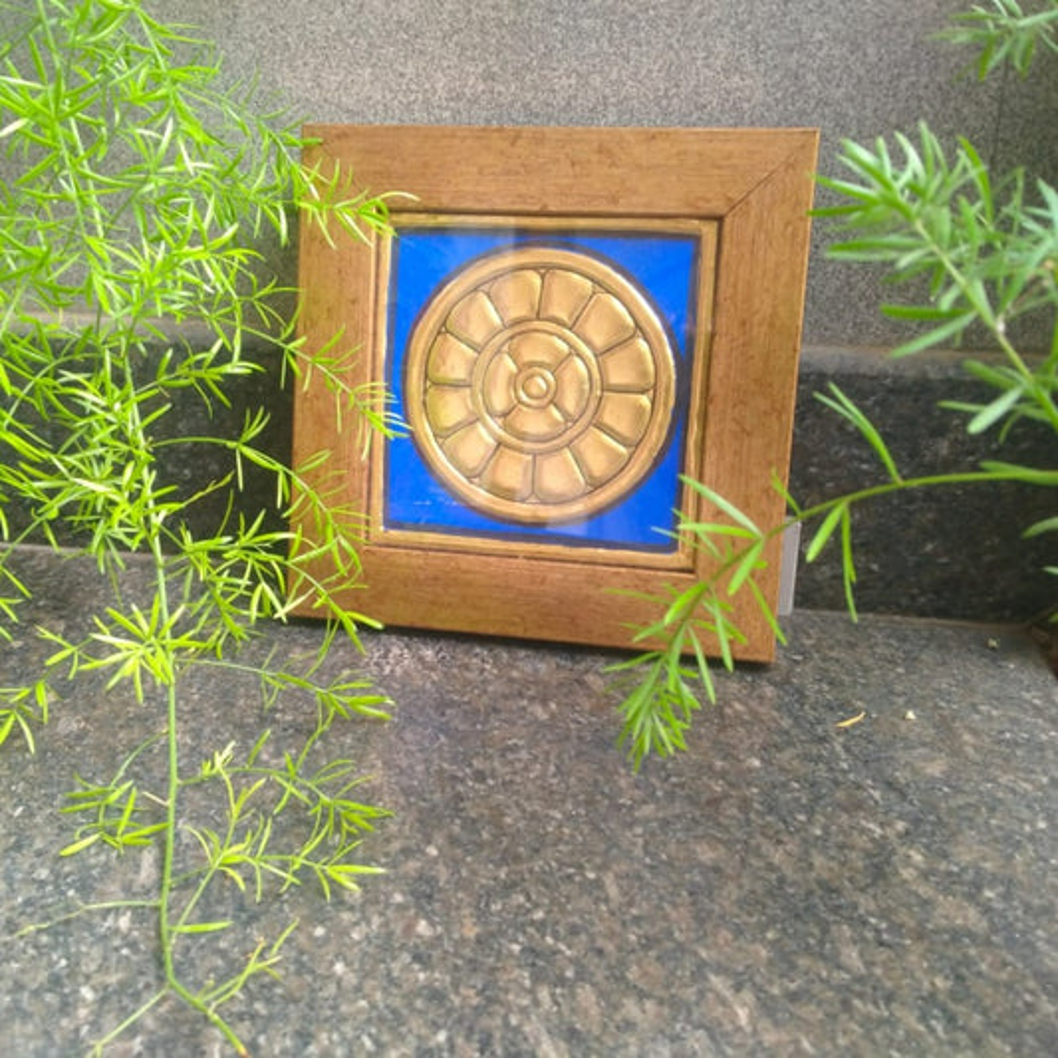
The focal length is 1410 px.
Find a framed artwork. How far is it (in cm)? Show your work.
Position in the image: (556, 364)
Endpoints: (417, 626), (683, 130)
Span in the image = sqrt((683 - 417)**2 + (626 - 130)**2) = 563 px
Physical span ~ 19.3 cm
Depth = focal length * physical span / span in the image = 1410 * 19.3 / 563 = 48.3 cm
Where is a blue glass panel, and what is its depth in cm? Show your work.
Position in the image: (654, 282)
Endpoints: (515, 536), (570, 231)
Span in the image = sqrt((570 - 515)**2 + (536 - 231)**2) = 310 px
Physical span ~ 10.7 cm
Depth = focal length * physical span / span in the image = 1410 * 10.7 / 310 = 48.7 cm
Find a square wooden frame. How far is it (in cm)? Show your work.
Position in the image: (727, 384)
Endpoints: (445, 626), (679, 130)
Span in the image = sqrt((679 - 445)**2 + (626 - 130)**2) = 548 px
Physical span ~ 18.4 cm
Depth = focal length * physical span / span in the image = 1410 * 18.4 / 548 = 47.3 cm
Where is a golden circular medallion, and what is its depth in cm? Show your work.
Position in the image: (538, 386)
Endpoints: (519, 249), (560, 521)
Span in the image = sqrt((560 - 519)**2 + (521 - 249)**2) = 275 px
Physical span ~ 9.5 cm
Depth = focal length * physical span / span in the image = 1410 * 9.5 / 275 = 48.7 cm
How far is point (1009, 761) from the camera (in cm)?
43.0
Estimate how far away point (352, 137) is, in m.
0.479
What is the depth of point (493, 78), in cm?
51.8
